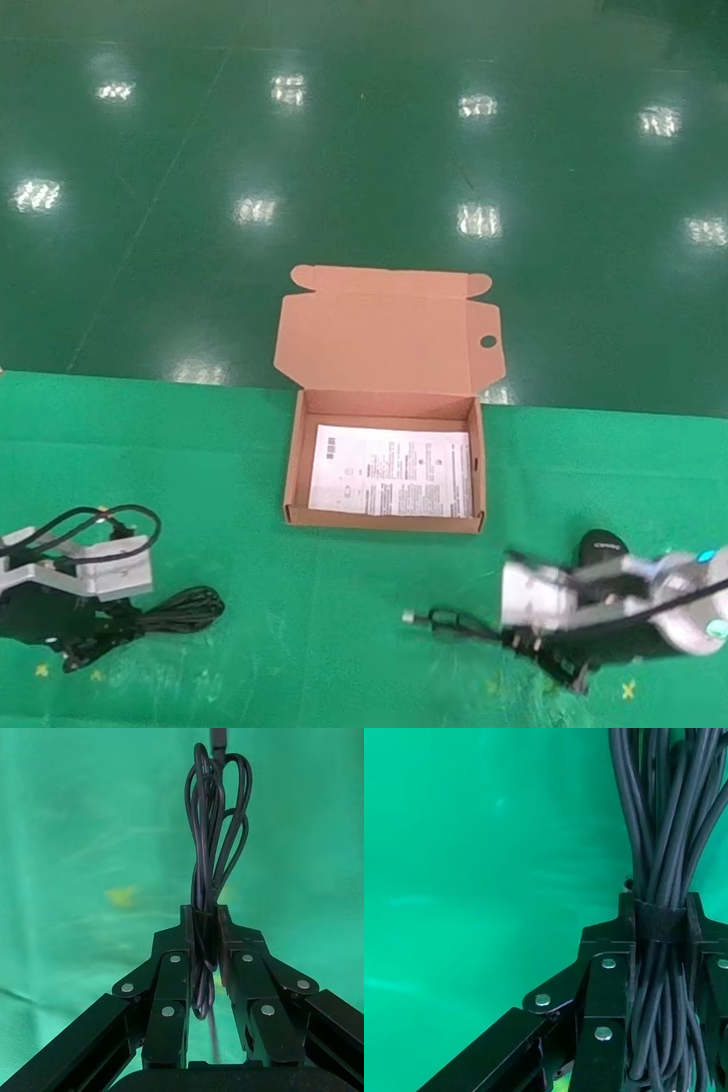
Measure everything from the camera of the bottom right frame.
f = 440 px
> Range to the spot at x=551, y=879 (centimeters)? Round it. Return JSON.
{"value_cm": 18}
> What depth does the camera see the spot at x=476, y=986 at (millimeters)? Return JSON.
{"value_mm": 198}
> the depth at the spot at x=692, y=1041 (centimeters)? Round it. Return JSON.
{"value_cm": 16}
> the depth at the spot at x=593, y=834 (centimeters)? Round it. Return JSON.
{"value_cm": 17}
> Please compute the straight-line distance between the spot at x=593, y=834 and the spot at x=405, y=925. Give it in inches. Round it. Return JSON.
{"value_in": 4}
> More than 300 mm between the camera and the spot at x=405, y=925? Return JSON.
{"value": false}
